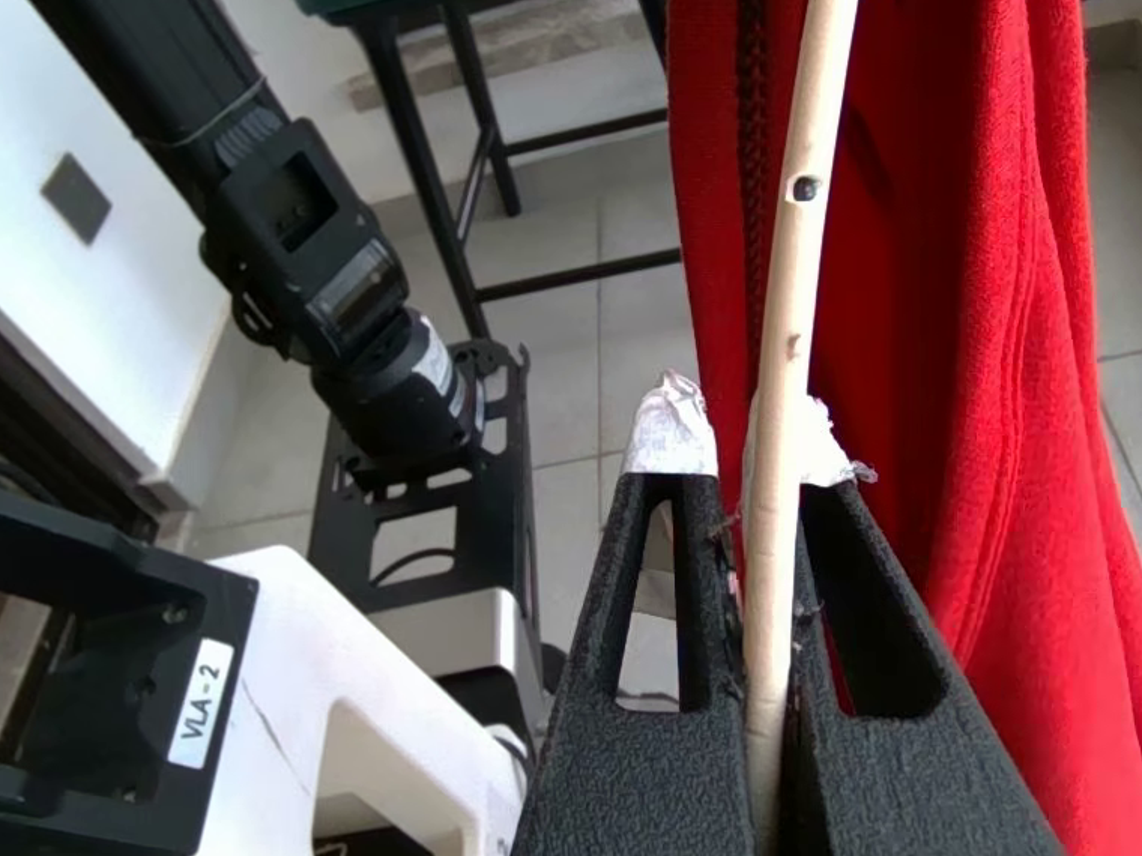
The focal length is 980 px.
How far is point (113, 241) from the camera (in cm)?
130.8
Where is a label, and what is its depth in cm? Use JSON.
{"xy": [196, 727], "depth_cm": 28.2}
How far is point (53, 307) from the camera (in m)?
1.19
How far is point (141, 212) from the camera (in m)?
1.37
